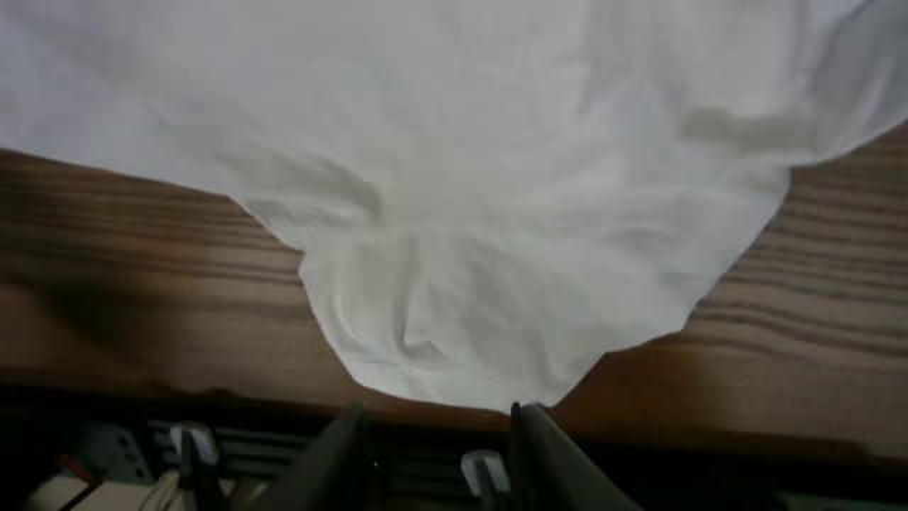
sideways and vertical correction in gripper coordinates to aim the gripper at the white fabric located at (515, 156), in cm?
3.0 cm right, then 2.3 cm up.

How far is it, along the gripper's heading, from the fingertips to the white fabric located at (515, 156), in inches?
5.7 in.

